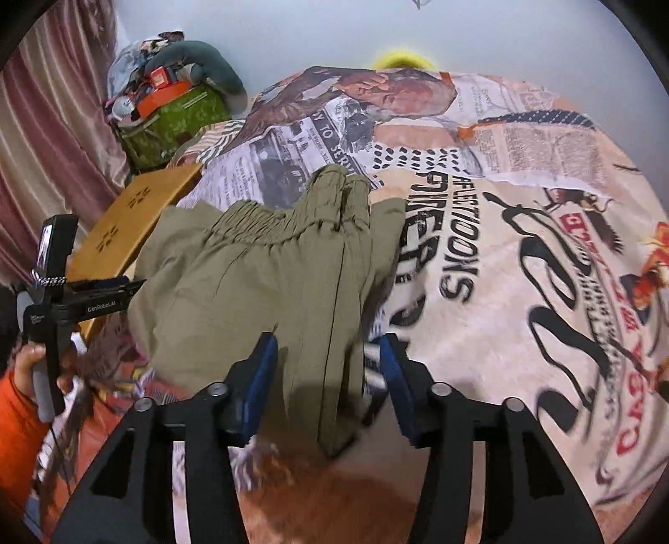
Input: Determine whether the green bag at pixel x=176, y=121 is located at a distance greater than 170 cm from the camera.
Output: No
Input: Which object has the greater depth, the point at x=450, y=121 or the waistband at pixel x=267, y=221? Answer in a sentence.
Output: Checking the point at x=450, y=121 against the waistband at pixel x=267, y=221, the farther from the camera turns out to be the point at x=450, y=121.
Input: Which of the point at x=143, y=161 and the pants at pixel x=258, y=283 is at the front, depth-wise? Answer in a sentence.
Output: Of the point at x=143, y=161 and the pants at pixel x=258, y=283, the one in front from the camera's view is the pants at pixel x=258, y=283.
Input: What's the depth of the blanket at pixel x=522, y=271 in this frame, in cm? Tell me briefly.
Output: The blanket at pixel x=522, y=271 sits 14 cm from the camera.
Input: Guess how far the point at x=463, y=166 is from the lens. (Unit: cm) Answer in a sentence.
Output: The estimated depth of the point at x=463, y=166 from the camera is 29 cm.
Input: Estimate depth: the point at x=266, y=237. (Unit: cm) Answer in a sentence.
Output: The range from the camera to the point at x=266, y=237 is 20 cm.
